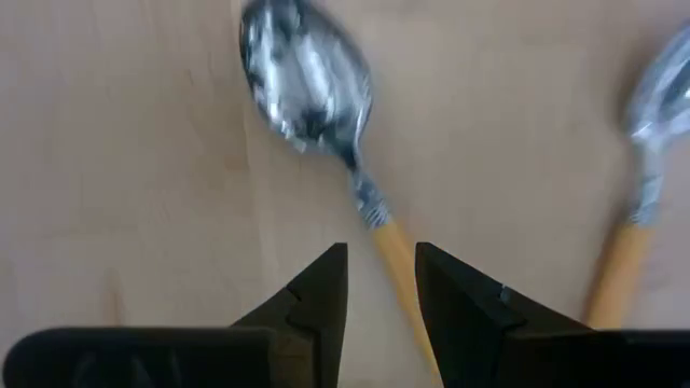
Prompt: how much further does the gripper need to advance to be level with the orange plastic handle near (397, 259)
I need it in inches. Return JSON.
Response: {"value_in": 1.6}

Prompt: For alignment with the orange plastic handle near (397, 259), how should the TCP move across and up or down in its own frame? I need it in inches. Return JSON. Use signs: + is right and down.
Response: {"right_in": 0.5, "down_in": 1.0}

